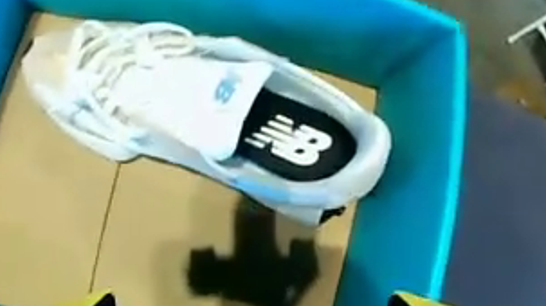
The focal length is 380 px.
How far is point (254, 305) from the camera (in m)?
0.304
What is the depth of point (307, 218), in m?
0.307
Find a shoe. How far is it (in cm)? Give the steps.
Pixel: (209, 112)
Endpoints: (187, 168), (229, 38)
Apparent size = √((229 - 187)² + (168 - 38)²) = 137 px
True size ≈ 8.2 cm
Depth = focal length × true size / apparent size = 380 × 8.2 / 137 = 22.7 cm
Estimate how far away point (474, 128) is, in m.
0.361
